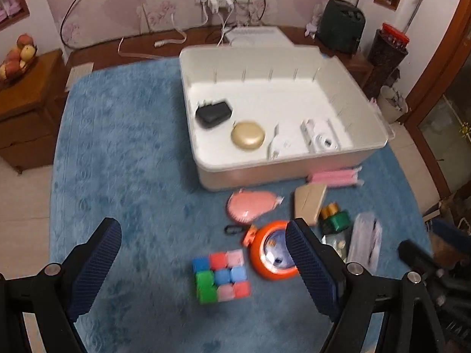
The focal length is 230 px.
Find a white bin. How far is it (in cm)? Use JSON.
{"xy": [291, 166], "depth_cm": 28.8}
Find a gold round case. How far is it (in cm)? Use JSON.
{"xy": [247, 134], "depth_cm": 36.9}
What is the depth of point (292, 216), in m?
0.316
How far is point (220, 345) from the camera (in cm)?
22.4
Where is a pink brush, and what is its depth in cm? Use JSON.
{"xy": [251, 203], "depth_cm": 31.2}
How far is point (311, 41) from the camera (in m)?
1.133
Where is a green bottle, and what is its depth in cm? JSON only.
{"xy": [335, 219], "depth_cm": 27.6}
